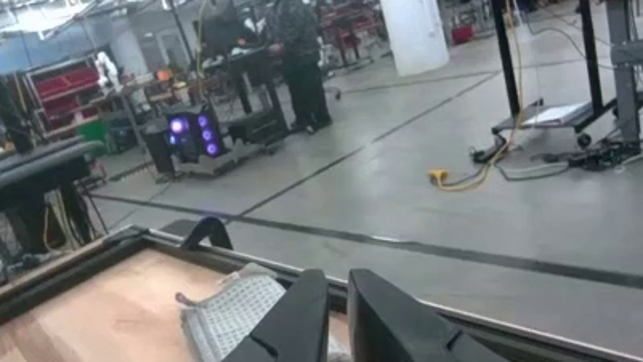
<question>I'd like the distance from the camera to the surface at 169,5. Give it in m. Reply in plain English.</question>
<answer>The depth is 5.02 meters.</answer>
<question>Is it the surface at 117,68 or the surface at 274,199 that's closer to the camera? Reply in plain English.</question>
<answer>The surface at 274,199 is nearer.</answer>
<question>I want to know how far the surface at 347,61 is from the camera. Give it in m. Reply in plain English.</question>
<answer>The surface at 347,61 sits about 5.87 meters away.</answer>
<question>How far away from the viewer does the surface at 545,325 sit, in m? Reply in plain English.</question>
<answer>Estimated at 1.71 meters.</answer>
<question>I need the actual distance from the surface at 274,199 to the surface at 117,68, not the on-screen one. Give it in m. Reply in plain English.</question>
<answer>2.55 meters</answer>
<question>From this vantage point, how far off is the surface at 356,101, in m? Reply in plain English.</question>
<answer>Looks like 5.40 meters.</answer>
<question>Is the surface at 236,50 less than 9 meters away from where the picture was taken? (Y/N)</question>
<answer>Y</answer>
